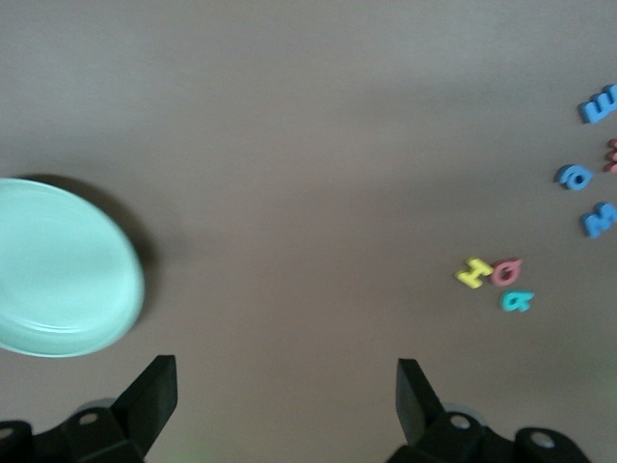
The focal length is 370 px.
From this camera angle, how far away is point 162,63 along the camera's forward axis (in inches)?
13.20

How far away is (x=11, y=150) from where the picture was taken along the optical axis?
0.350m

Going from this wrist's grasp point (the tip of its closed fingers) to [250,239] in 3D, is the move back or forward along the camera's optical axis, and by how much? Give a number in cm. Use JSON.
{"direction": "forward", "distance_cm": 24.0}

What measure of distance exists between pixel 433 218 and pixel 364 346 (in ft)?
0.598

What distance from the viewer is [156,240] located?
39.5cm

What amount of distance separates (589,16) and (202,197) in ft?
1.360

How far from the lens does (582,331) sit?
0.499m

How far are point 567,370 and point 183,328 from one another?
524 millimetres

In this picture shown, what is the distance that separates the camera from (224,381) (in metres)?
0.470

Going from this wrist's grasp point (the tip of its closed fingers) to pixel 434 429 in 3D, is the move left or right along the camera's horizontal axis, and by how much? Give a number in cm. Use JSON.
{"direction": "right", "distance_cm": 4.4}

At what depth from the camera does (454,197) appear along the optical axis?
41.0 cm

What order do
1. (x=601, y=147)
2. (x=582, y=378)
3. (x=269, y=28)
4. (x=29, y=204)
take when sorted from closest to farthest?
(x=269, y=28) → (x=29, y=204) → (x=601, y=147) → (x=582, y=378)

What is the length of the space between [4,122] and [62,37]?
0.319 feet

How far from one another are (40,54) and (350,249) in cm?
34.4

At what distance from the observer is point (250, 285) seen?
0.425m

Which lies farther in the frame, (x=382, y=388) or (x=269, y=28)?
(x=382, y=388)

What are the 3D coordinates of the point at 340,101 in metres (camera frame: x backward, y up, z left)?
(-0.362, 0.130, -0.028)

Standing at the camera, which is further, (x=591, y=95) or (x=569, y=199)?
(x=569, y=199)

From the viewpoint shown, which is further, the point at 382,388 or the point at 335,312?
the point at 382,388

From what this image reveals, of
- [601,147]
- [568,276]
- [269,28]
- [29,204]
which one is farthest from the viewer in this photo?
[568,276]

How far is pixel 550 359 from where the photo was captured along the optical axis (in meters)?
0.511

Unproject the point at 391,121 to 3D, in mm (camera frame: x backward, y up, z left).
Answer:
(-373, 115, -80)

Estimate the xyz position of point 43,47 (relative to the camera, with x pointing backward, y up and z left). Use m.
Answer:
(-0.323, 0.164, 0.233)

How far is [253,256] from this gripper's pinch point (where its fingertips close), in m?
0.257

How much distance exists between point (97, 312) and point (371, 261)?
31.1 cm

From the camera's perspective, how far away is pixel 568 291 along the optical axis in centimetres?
47.3

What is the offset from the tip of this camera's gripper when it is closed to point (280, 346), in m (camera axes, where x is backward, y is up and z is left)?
(-0.295, -0.074, 0.029)
